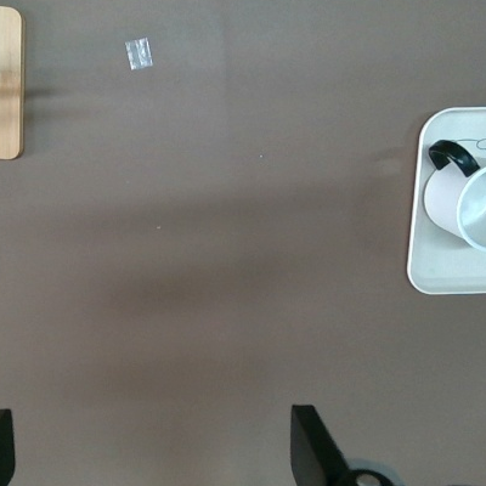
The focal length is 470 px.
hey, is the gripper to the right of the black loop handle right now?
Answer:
no
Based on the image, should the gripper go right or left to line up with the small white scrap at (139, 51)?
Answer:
left
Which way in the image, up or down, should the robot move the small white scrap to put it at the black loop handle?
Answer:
down
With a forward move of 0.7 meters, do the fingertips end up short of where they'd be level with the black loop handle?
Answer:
no
